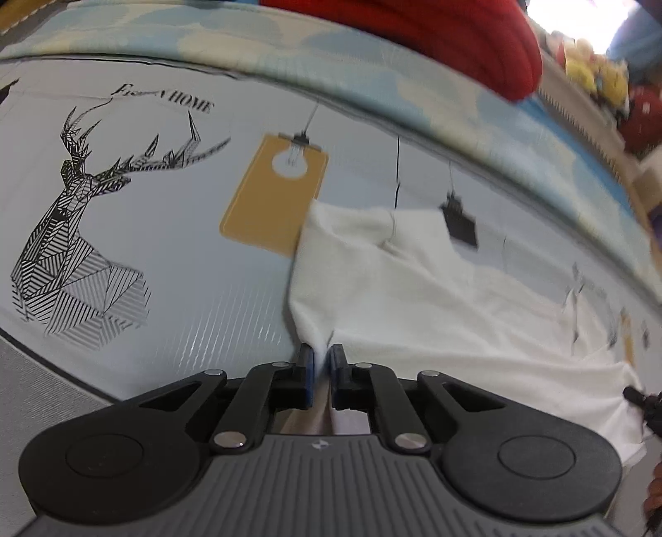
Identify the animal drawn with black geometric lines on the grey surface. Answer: It is a deer with large antlers.
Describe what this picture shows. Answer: A black two-fingered gripper holds the edge of a white cloth on a grey surface printed with a geometric deer and hanging clips, with a red fabric item and a pale blue and cream patterned cloth behind it.
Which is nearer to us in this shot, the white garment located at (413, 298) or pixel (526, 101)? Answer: The white garment located at (413, 298).
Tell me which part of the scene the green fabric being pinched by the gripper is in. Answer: The fabric being pinched by the gripper is white, not green, and it is in the centre and right of the scene.
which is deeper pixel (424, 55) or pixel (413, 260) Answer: Pixel (424, 55).
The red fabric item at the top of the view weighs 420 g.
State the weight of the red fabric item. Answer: The red fabric item weighs 420 g.
